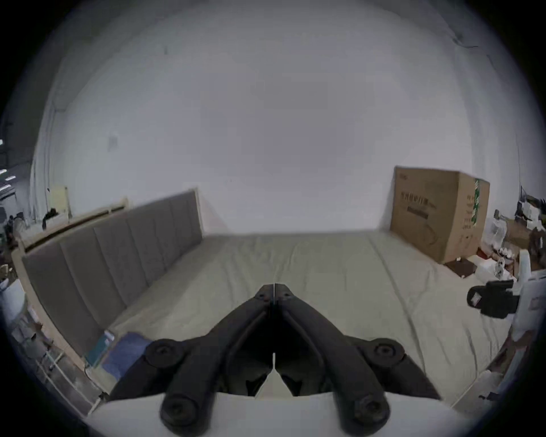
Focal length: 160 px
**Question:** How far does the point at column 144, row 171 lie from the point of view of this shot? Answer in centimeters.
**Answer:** 111.0

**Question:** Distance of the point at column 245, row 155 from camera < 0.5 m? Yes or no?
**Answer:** no

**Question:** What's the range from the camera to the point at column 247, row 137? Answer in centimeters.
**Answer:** 100.7

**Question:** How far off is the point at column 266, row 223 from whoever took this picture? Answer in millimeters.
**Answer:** 1163

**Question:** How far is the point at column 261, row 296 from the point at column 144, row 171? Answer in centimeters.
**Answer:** 160.5

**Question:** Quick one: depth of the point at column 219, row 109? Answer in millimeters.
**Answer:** 952

